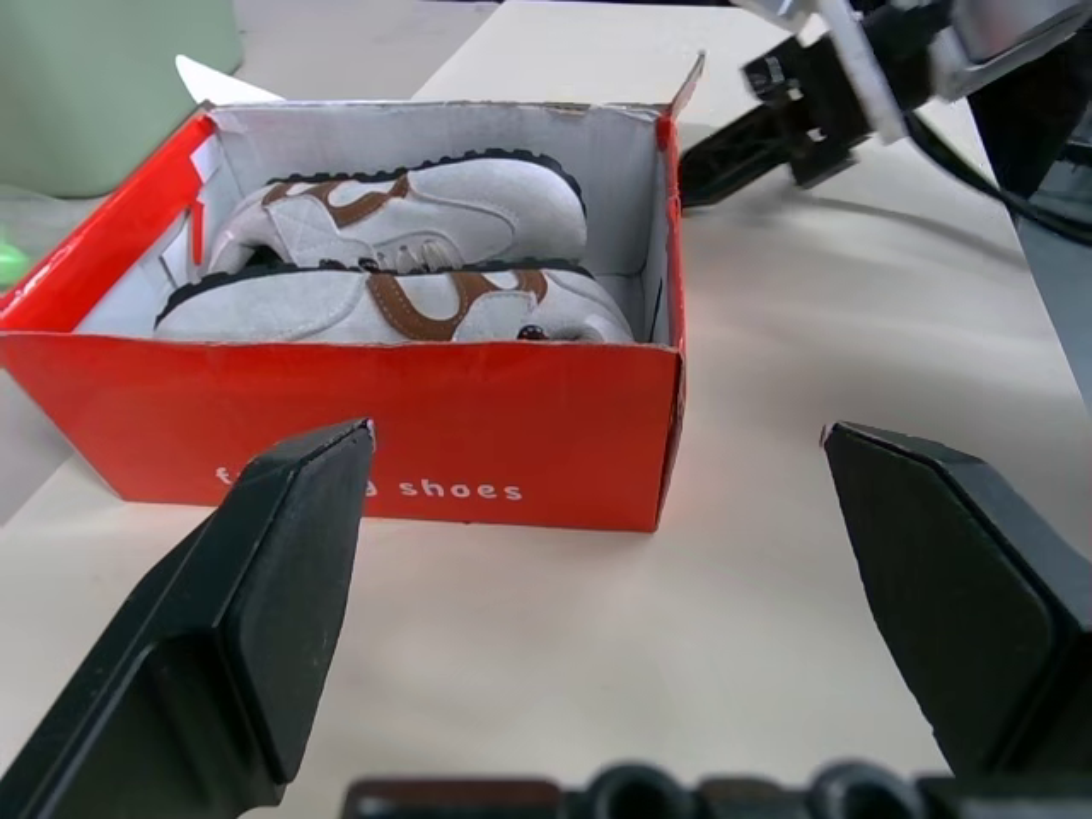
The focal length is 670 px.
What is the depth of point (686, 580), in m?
0.21
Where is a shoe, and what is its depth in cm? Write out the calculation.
Position in the image: (495, 205)
Opposite edges: (226, 224), (582, 203)
Apparent size = √((582 − 226)² + (224 − 203)²) = 357 px
True size ≈ 14.4 cm
Depth = focal length × true size ÷ apparent size = 670 × 14.4 ÷ 357 = 27.0 cm
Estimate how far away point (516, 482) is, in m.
0.21
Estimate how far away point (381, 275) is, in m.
0.22
